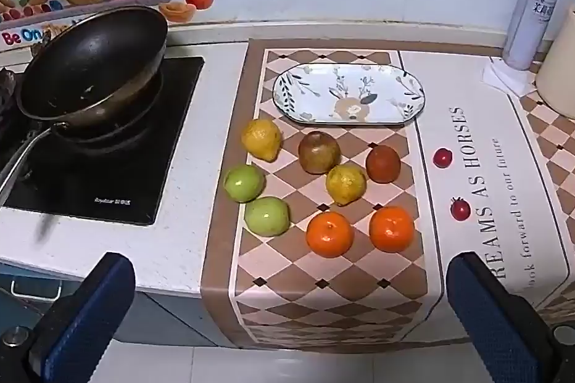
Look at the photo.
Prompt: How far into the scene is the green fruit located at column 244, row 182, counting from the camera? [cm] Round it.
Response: 54 cm

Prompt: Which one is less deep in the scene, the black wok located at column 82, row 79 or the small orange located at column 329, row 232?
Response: the small orange

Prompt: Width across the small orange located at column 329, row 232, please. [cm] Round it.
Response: 6 cm

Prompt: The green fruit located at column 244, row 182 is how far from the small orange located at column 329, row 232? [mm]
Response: 144 mm

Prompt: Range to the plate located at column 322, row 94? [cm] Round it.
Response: 69 cm

